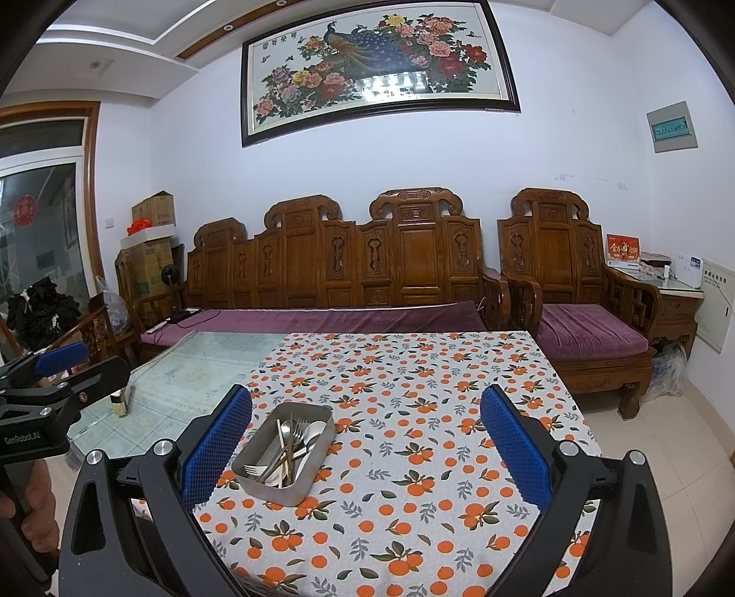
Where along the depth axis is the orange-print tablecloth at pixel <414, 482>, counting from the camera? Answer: 0.39 metres.
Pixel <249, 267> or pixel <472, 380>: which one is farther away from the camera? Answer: Pixel <249, 267>.
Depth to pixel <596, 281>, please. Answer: 1.23 metres.
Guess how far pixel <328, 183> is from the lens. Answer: 1.59 metres.
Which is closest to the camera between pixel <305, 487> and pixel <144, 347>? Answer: Pixel <305, 487>.
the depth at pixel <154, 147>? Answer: 1.77 metres.
